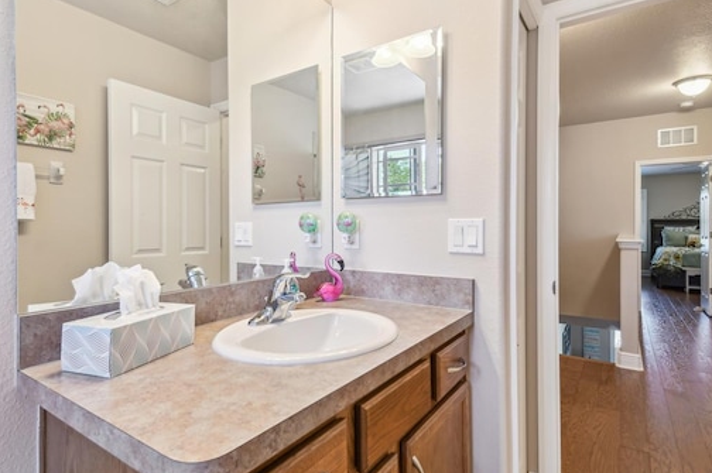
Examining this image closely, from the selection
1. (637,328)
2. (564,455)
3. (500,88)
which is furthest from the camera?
(637,328)

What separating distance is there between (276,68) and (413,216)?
78 cm

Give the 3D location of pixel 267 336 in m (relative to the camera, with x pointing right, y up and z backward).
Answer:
(-0.24, -0.27, -1.09)

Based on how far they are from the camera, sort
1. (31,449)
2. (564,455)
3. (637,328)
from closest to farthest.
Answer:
(31,449), (564,455), (637,328)

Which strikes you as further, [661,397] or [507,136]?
[661,397]

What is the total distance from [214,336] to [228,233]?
1.36 feet

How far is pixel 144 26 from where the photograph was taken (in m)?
1.04

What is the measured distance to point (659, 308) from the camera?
19.8 ft

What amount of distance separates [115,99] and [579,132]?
6.23 metres

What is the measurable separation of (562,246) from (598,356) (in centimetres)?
181

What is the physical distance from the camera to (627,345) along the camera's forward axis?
3417 millimetres

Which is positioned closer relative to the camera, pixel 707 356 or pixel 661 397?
pixel 661 397

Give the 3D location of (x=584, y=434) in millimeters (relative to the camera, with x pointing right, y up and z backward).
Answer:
(1239, -1078, -2330)

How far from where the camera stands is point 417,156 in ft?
4.79

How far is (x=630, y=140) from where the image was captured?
5507 mm

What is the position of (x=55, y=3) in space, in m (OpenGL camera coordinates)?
(-0.66, 0.51, -0.84)

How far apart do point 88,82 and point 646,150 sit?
6.31 metres

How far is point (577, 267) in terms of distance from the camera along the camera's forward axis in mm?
5803

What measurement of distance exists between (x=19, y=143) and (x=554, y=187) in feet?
5.72

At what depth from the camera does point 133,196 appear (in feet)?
3.32

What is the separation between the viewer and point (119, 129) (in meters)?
0.98

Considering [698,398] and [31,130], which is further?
[698,398]

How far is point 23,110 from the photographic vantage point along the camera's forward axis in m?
0.78
